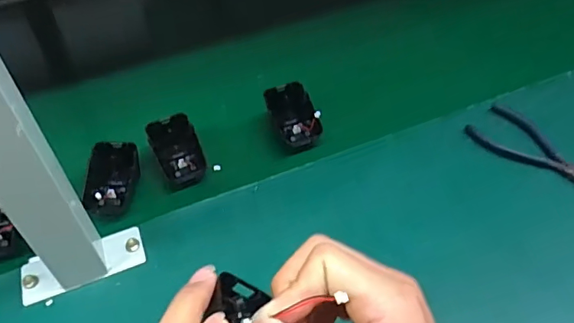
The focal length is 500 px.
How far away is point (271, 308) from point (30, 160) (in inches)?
7.29

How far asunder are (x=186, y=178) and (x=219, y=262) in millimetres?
92

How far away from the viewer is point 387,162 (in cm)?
55.1

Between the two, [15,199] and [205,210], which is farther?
[205,210]

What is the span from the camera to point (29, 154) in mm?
305

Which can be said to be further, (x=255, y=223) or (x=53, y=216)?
(x=255, y=223)

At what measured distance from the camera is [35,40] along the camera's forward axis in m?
0.828

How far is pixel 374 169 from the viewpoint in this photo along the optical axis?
54.8cm

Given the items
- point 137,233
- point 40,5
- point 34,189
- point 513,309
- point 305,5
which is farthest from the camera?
point 305,5

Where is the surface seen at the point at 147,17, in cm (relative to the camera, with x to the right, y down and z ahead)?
(-49.0, -50.4, 172.7)

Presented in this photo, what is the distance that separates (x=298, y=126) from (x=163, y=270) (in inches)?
7.94

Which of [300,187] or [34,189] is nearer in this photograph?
[34,189]

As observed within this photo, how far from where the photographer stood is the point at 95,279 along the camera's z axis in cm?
41.6

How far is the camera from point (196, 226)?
0.452 metres

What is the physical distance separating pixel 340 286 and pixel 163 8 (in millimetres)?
1663

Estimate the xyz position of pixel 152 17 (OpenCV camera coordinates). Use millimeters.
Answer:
(-474, -504, 1737)

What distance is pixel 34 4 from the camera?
79.0 cm

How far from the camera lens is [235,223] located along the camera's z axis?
1.533 ft

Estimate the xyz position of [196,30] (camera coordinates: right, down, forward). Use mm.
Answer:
(-335, -486, 1834)

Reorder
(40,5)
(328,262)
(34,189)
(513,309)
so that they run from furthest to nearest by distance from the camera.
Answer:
(40,5), (513,309), (34,189), (328,262)

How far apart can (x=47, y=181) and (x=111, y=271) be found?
126 mm

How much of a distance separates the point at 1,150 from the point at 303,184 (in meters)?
0.278

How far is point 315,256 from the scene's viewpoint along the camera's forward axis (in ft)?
0.780
